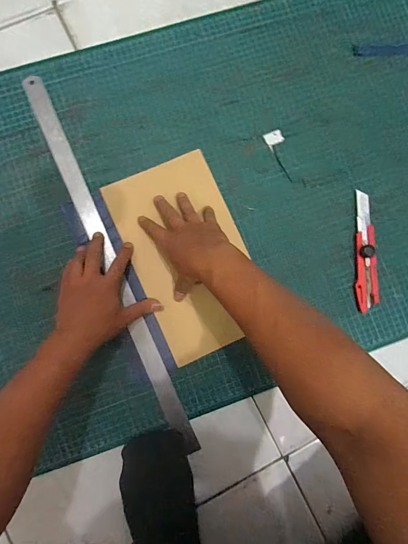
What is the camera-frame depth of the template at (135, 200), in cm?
50.5
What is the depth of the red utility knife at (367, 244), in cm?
51.5
